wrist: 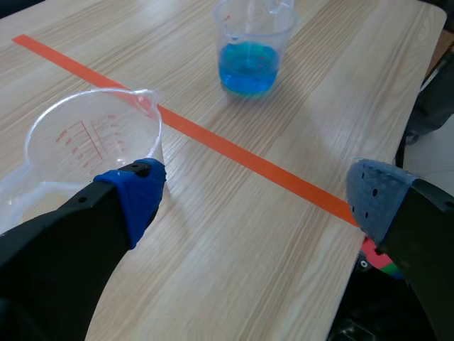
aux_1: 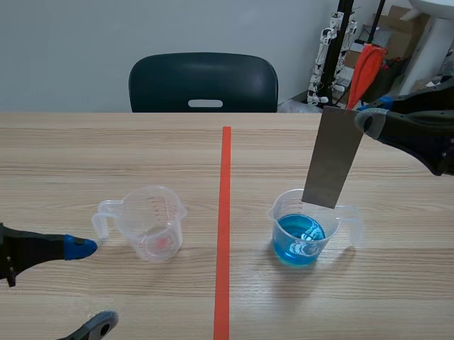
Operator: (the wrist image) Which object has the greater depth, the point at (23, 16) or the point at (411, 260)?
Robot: point at (23, 16)
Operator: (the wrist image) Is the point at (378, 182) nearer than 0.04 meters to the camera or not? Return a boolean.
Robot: false
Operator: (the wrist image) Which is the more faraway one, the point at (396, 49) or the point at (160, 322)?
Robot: point at (396, 49)
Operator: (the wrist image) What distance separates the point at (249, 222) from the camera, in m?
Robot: 0.254
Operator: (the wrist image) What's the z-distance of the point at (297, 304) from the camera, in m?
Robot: 0.216
